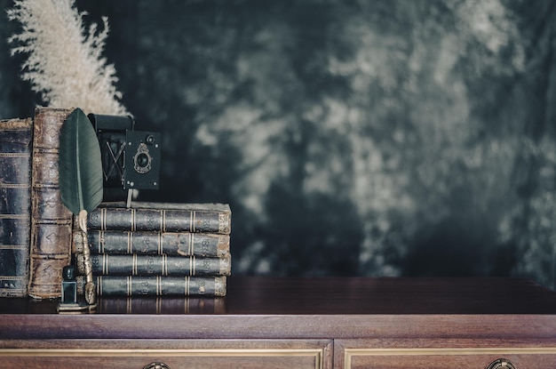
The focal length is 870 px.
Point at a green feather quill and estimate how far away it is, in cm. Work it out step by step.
Pixel: (81, 180)
Edge pixels: (75, 110), (90, 304)
Size in the image = sqrt((90 - 75)^2 + (304 - 110)^2) = 195 px
Actual size: about 27.7 cm
Depth = focal length * actual size / size in the image = 870 * 27.7 / 195 = 123.6 cm
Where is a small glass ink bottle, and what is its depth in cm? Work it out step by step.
Pixel: (69, 285)
Edge pixels: (68, 265), (69, 303)
Size in the image = sqrt((69 - 68)^2 + (303 - 265)^2) = 38 px
Actual size: about 5.3 cm
Depth = focal length * actual size / size in the image = 870 * 5.3 / 38 = 121.3 cm
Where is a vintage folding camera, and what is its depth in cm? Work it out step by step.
Pixel: (127, 153)
Edge pixels: (102, 115), (151, 188)
Size in the image = sqrt((151 - 102)^2 + (188 - 115)^2) = 88 px
Actual size: about 13.6 cm
Depth = focal length * actual size / size in the image = 870 * 13.6 / 88 = 134.5 cm
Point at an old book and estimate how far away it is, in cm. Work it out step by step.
Pixel: (48, 207)
Edge pixels: (48, 108), (48, 296)
Size in the image = 296 - 108 = 188 px
Actual size: about 27.4 cm
Depth = focal length * actual size / size in the image = 870 * 27.4 / 188 = 126.8 cm
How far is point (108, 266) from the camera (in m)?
1.28
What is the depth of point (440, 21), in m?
1.55
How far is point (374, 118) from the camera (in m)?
1.55
